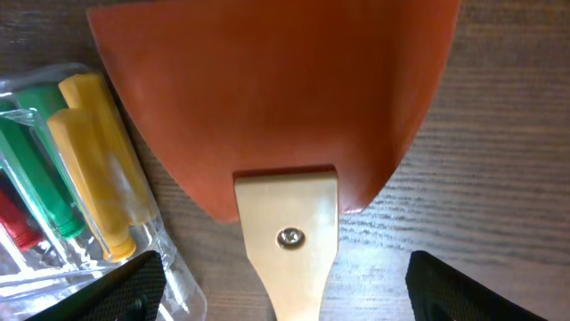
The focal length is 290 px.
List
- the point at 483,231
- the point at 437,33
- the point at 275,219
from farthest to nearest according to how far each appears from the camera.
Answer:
the point at 483,231
the point at 275,219
the point at 437,33

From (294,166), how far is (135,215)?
2.38 inches

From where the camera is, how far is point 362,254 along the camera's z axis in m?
0.126

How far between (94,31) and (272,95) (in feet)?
0.171

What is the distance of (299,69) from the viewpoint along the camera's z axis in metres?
0.083

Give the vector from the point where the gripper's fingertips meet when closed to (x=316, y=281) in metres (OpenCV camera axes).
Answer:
(0.013, 0.012, 0.017)

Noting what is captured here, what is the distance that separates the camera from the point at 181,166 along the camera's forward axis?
94 mm

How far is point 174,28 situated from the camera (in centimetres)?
7.9

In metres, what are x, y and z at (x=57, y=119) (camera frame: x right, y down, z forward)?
(-0.063, -0.011, 0.081)

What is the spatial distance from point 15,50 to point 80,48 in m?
0.021

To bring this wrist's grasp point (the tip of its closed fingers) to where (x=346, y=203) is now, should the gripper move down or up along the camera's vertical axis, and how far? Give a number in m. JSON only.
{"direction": "up", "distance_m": 0.020}

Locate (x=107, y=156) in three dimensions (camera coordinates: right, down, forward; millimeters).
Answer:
(-55, -1, 90)

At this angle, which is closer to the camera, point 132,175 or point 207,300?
point 132,175

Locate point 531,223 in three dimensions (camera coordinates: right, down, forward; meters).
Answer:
(0.105, 0.027, 0.120)

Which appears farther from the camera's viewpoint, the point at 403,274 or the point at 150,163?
the point at 403,274

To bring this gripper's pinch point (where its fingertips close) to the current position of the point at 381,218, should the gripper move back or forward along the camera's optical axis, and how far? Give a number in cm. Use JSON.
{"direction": "forward", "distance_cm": 2.4}

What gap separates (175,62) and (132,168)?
41 mm

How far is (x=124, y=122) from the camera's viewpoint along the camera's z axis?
10.1 cm

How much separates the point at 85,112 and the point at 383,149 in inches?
3.60

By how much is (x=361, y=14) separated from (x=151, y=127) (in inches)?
2.73

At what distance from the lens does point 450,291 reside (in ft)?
0.233

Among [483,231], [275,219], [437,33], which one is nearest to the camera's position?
[437,33]

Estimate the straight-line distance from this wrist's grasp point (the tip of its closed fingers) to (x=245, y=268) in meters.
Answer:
0.041

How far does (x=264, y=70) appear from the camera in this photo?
8.3cm

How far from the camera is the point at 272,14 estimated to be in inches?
3.10

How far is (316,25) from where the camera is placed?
7.9cm
